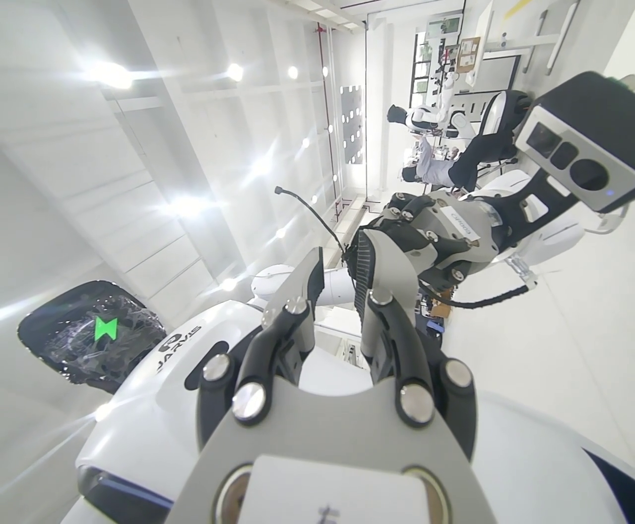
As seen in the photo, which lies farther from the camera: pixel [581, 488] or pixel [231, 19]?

pixel [231, 19]

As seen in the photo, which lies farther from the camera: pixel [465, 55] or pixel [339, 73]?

pixel [339, 73]

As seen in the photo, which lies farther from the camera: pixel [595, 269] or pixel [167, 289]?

pixel [167, 289]

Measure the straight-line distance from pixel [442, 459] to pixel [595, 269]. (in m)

1.80

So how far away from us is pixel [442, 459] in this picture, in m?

0.05

